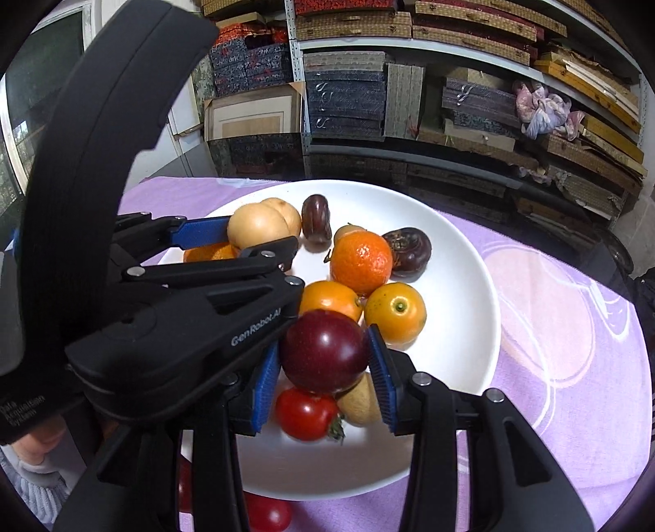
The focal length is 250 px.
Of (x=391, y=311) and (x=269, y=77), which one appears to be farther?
(x=269, y=77)

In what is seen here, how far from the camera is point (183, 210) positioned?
32.0cm

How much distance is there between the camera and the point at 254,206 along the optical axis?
16.2 cm

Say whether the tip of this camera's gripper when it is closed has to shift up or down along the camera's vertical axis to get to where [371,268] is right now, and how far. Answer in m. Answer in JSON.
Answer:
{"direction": "up", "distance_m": 0.037}

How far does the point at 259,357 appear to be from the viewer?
9.1 centimetres

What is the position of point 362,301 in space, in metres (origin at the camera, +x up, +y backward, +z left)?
(-0.020, -0.158, -0.025)

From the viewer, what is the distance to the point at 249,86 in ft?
3.745

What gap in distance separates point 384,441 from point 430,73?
1353 mm

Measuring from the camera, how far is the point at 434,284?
180 mm

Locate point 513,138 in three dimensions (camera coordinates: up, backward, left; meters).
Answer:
(0.598, -0.785, -0.864)

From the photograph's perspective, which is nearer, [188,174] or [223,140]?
[188,174]

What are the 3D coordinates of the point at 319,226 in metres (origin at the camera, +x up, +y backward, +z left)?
(0.034, -0.196, 0.004)

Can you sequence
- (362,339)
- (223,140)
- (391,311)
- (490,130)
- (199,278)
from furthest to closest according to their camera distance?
(490,130) > (223,140) > (391,311) > (362,339) > (199,278)

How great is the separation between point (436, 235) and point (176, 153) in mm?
1550

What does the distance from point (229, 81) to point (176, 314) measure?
1.682 metres

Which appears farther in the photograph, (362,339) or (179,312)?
(362,339)

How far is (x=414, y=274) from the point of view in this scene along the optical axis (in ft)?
0.606

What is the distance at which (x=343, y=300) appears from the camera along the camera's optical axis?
144mm

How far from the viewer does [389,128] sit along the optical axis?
1068 millimetres

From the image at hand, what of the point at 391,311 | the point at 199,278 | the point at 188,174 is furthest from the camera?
the point at 188,174

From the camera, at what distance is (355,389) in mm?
113

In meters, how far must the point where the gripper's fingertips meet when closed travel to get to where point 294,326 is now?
0.028

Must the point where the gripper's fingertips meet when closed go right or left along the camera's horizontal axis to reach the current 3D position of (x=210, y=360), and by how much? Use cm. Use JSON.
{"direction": "left", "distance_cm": 3.4}

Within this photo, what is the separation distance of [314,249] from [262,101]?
48.82 inches

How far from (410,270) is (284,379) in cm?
11.6

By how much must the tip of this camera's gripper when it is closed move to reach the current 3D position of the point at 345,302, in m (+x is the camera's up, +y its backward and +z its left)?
(0.018, -0.015, -0.012)

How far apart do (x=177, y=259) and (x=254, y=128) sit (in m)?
1.247
